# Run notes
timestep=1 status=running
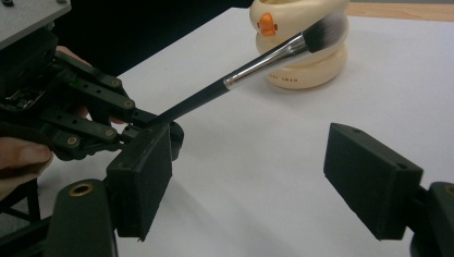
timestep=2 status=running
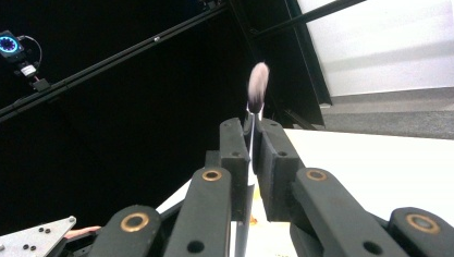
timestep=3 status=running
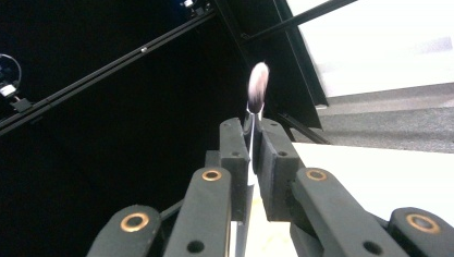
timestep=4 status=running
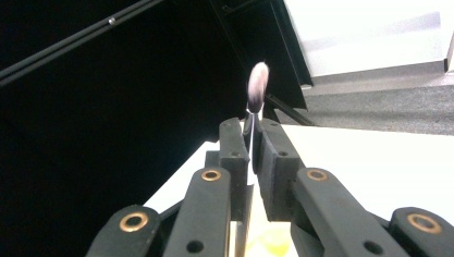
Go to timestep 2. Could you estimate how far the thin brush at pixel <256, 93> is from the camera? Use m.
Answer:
0.092 meters
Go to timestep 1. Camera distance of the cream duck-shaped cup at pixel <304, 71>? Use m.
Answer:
0.257 meters
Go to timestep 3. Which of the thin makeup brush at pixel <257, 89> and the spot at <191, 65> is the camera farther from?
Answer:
The spot at <191, 65>
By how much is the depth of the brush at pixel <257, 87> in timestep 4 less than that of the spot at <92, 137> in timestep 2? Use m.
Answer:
0.971 meters
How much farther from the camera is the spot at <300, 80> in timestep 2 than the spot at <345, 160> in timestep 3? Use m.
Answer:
1.005 meters
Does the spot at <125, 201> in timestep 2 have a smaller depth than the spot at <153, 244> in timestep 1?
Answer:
No
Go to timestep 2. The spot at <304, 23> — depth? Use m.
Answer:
1.137 meters
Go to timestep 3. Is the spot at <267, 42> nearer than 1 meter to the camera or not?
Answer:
No
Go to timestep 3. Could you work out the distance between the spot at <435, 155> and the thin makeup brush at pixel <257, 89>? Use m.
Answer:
0.391 meters
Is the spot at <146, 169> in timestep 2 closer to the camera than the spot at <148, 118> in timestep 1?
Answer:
No
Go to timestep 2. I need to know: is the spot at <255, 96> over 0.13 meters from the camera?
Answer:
No
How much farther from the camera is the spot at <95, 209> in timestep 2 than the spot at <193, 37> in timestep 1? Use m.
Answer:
0.599 meters
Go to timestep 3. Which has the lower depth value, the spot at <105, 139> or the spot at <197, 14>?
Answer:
The spot at <105, 139>
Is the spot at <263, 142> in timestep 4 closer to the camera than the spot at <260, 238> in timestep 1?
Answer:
Yes
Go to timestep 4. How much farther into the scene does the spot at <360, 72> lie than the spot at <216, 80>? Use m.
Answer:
0.223 meters
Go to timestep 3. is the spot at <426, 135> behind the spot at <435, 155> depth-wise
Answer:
Yes
